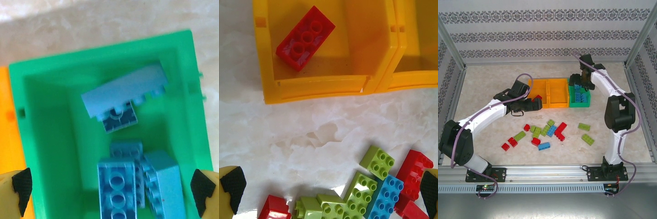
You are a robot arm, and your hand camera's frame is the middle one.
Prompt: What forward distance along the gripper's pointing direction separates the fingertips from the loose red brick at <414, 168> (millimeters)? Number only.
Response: 121

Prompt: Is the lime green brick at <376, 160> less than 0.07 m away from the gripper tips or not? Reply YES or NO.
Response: NO

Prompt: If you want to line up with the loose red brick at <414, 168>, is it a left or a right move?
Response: right

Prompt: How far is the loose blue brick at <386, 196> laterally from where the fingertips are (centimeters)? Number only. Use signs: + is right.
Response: 7.1

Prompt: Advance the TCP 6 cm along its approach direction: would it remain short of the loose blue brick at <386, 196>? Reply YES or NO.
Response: YES

